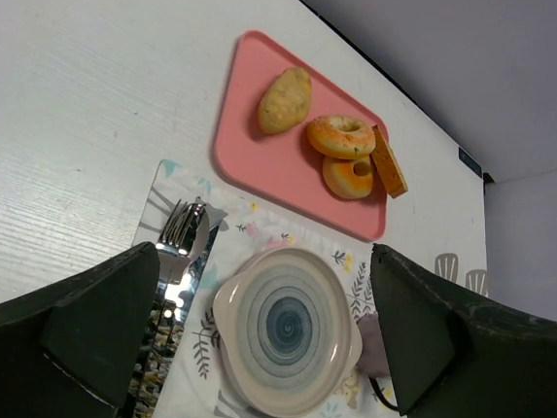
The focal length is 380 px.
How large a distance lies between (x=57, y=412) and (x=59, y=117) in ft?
1.068

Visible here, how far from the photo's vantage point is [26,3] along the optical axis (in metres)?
0.345

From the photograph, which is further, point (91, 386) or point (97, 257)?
point (97, 257)

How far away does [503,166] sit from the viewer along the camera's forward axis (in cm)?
88.0

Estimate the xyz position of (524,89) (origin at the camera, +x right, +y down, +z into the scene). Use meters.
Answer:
(0.447, -0.216, 0.688)

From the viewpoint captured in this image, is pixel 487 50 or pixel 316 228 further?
pixel 487 50

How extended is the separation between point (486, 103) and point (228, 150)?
1.844 ft

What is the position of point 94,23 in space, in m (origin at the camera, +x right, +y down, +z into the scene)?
(-0.186, -0.187, 0.381)

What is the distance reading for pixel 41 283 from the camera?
305 millimetres

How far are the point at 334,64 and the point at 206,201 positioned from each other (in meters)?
0.352

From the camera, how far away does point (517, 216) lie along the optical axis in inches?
34.22

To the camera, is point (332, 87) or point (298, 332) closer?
point (298, 332)

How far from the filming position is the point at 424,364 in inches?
3.75

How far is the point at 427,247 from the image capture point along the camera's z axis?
2.234 ft

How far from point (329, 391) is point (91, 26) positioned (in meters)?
0.474

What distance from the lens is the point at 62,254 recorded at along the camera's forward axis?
1.049 ft

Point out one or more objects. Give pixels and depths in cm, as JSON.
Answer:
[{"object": "plate", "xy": [284, 328], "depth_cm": 43.6}]

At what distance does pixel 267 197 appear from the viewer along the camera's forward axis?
47.4 cm
